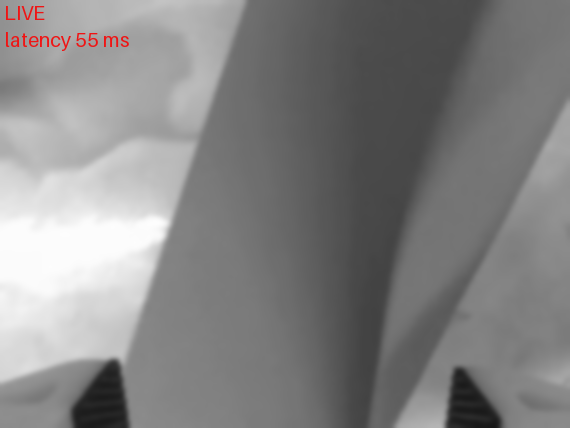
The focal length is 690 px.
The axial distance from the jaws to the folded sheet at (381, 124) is 0.08 m.
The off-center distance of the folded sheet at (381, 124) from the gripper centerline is 0.02 m to the right.
